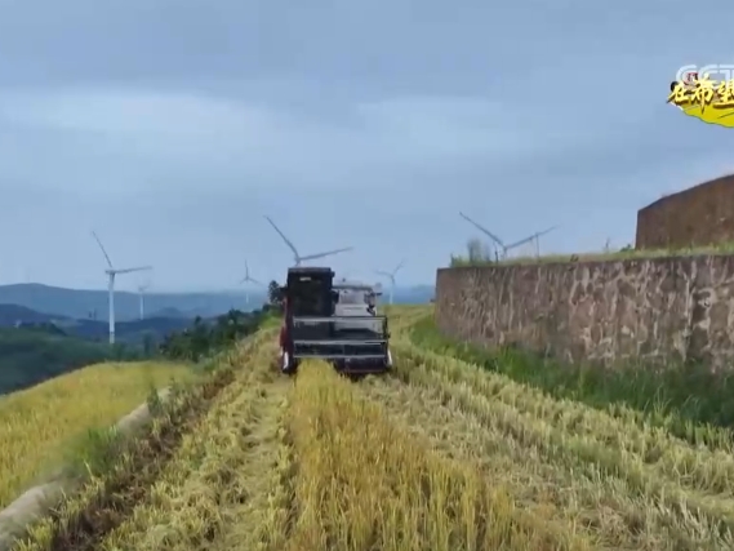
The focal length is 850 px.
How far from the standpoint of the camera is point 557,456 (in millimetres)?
7459

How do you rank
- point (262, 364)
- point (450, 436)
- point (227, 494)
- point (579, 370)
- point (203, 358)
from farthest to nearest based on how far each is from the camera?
point (203, 358) > point (262, 364) > point (579, 370) > point (450, 436) > point (227, 494)

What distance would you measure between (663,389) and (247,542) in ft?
22.1

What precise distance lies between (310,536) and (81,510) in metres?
2.21

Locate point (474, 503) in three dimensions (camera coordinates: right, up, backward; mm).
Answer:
(682, -1465, -5511)

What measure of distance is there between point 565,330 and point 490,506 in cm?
1028

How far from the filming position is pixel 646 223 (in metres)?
21.2

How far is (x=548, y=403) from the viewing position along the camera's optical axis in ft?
34.3

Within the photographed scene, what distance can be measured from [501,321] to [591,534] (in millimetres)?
14197

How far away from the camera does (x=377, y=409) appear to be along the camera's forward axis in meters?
9.88

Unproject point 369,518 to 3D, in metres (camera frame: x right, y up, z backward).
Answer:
(0.01, -1.50, -5.26)

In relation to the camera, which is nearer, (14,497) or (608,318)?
(14,497)

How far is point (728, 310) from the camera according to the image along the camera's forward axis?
402 inches

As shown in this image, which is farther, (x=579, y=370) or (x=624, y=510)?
(x=579, y=370)

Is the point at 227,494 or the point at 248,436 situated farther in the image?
the point at 248,436

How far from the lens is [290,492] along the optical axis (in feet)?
20.4

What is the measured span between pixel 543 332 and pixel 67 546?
12115 mm

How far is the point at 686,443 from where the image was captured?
8142 mm

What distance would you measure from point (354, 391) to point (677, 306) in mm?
4473

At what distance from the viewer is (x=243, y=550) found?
5059 millimetres

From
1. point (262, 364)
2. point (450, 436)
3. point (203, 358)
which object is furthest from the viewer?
point (203, 358)

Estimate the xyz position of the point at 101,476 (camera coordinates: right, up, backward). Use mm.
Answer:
(-2350, -1782, -7351)

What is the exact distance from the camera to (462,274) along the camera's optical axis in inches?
956
